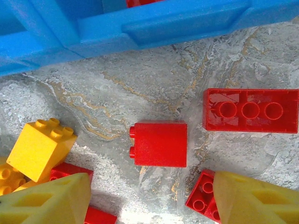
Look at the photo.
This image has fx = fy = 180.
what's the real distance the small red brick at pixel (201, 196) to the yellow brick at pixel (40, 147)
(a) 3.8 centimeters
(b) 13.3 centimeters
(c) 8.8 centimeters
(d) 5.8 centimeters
(b) 13.3 centimeters
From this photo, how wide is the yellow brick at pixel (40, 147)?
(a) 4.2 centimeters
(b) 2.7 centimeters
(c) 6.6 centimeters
(a) 4.2 centimeters
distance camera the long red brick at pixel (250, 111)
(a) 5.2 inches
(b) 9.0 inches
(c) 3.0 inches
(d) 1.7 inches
(a) 5.2 inches
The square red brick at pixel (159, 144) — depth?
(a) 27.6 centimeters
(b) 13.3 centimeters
(b) 13.3 centimeters
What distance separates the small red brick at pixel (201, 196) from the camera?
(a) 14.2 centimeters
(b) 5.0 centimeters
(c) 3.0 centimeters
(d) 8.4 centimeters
(a) 14.2 centimeters
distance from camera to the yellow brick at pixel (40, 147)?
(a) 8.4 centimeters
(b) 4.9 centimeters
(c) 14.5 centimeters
(c) 14.5 centimeters
